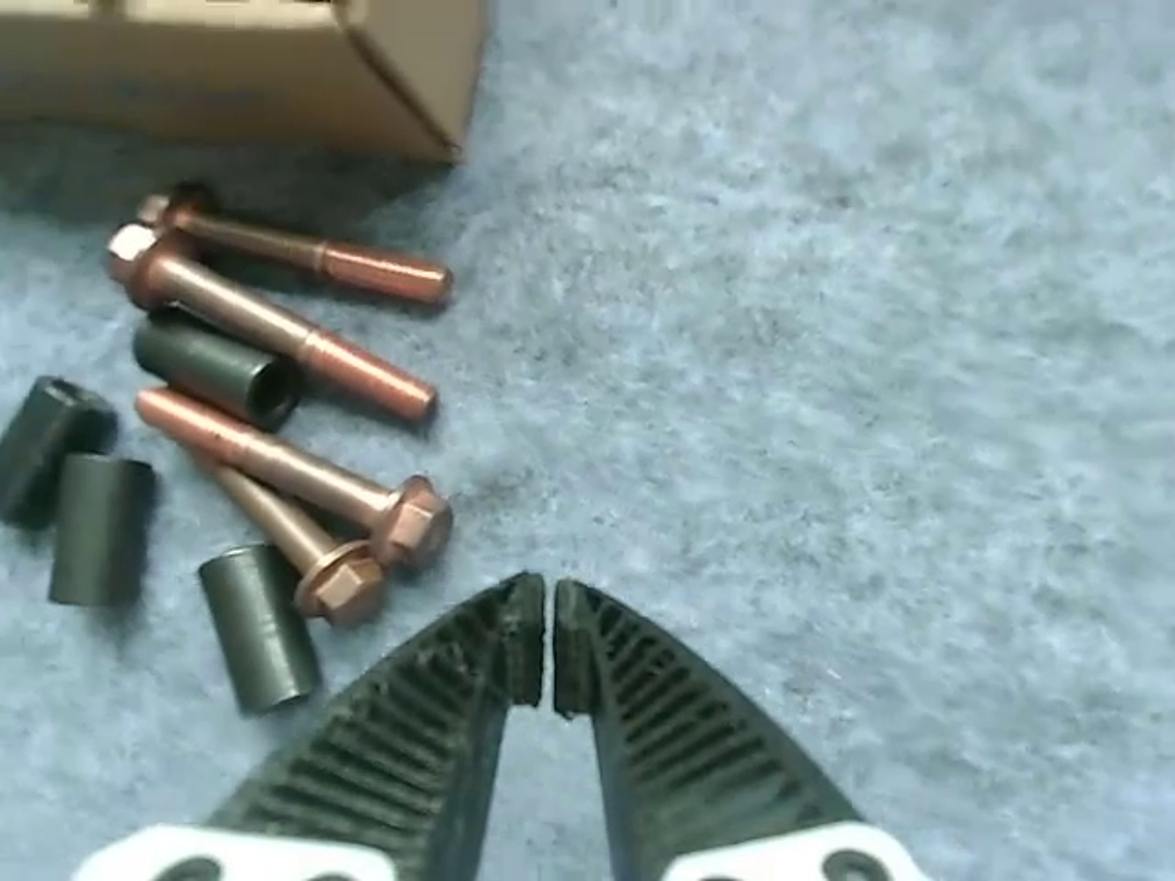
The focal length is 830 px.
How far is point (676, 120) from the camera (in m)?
0.180
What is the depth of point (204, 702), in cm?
18.8
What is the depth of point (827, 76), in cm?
17.4
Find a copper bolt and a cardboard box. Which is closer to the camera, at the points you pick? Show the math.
Copper bolt: at (149, 261), depth ≈ 17.7 cm
Cardboard box: at (353, 74), depth ≈ 15.6 cm
Comparison: 15.6 < 17.7
Closer: cardboard box
